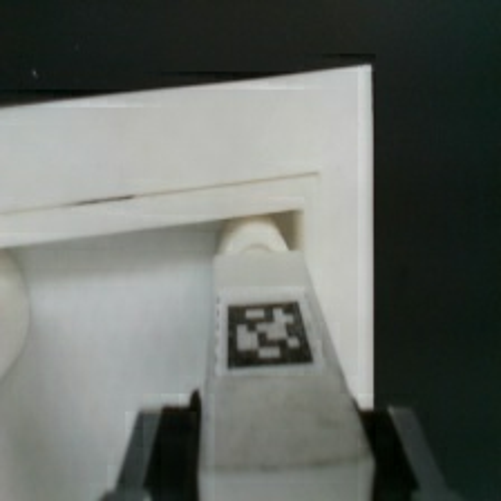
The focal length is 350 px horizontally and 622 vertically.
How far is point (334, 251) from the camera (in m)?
0.138
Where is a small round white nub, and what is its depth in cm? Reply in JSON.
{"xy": [256, 233], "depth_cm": 13.7}
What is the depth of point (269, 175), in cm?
13.3
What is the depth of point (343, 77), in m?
0.131
